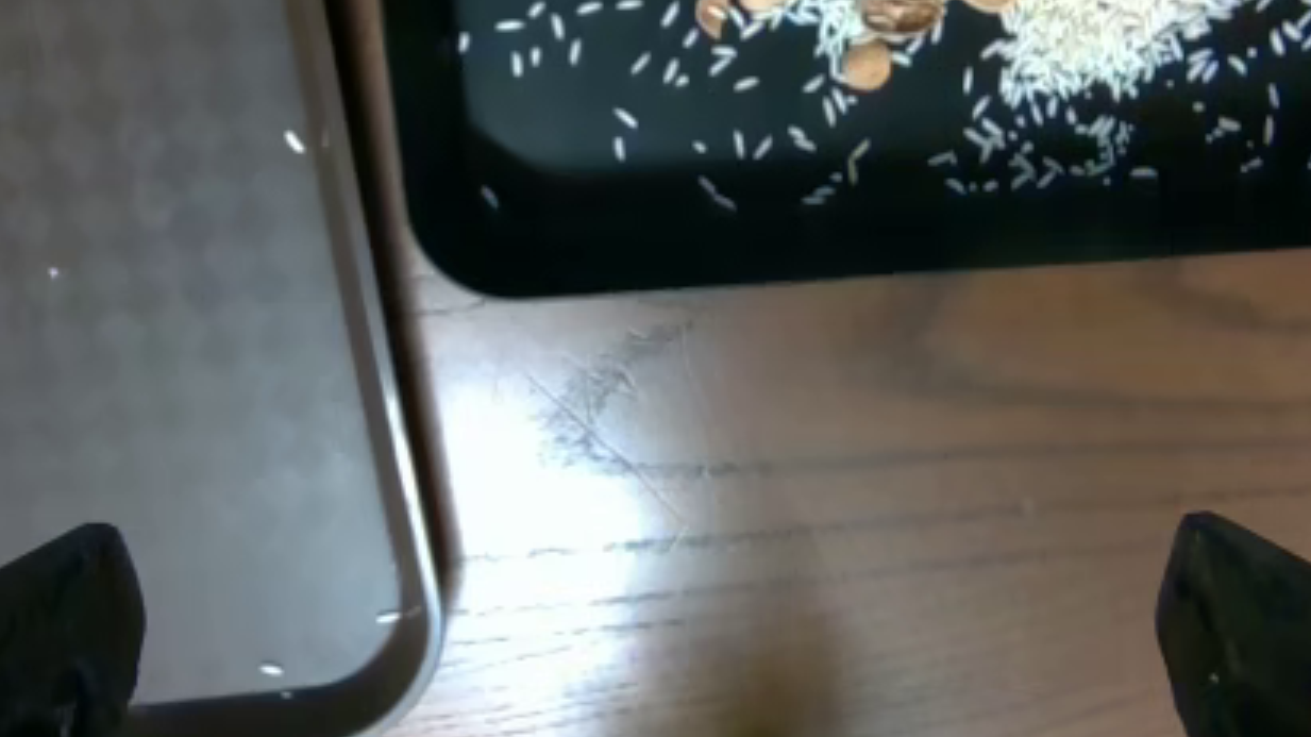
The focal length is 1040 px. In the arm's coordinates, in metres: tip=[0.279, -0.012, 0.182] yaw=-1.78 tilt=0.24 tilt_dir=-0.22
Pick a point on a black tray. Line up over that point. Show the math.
Black tray: at (543, 221)
Spot straight below the gripper: (630, 226)
Gap right in the image ≈ -0.024 m
Gap up in the image ≈ 0.001 m
Image right, in the arm's axes = (cos(yaw), sin(yaw)) = (cos(-1.78), sin(-1.78)) = (-0.208, -0.978)
Image up, in the arm's axes = (-sin(yaw), cos(yaw)) = (0.978, -0.208)
Move = gap right * image right + gap up * image up = -0.024 * (-0.208, -0.978) + 0.001 * (0.978, -0.208) = (0.006, 0.023) m
New position = tip + move = (0.279, -0.012) + (0.006, 0.023) = (0.285, 0.011) m
Distance to move = sqrt(0.006^2 + 0.023^2) = 0.024 m
Lined up already (within 0.02 m)? 0.024 >= 0.02, so no
